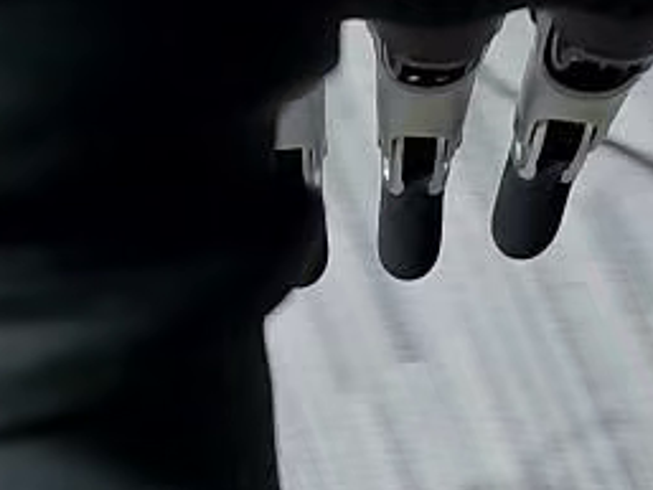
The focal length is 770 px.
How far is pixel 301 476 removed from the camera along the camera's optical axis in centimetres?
68.8

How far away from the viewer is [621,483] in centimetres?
54.8

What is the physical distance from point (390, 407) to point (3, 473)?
0.613m

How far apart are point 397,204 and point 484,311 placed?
495 mm

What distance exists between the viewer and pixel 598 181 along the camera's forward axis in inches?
25.48

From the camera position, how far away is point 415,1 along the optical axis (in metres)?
0.071

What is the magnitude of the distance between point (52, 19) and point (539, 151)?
0.358ft

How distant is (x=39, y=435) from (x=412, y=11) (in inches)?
1.91

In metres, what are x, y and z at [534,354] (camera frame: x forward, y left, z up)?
(0.611, -0.170, -0.088)

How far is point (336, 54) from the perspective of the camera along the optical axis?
0.071 metres

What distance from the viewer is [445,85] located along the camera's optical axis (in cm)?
12.9

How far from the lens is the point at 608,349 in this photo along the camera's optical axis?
588 mm

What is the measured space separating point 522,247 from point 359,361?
1.698 ft

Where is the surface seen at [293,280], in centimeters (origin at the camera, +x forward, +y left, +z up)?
(7.3, 0.3, -0.3)

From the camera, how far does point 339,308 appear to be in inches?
28.12

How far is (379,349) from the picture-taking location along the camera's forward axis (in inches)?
26.68

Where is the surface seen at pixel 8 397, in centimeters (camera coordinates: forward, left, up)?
(5.8, 2.4, -1.2)

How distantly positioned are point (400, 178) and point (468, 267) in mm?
515
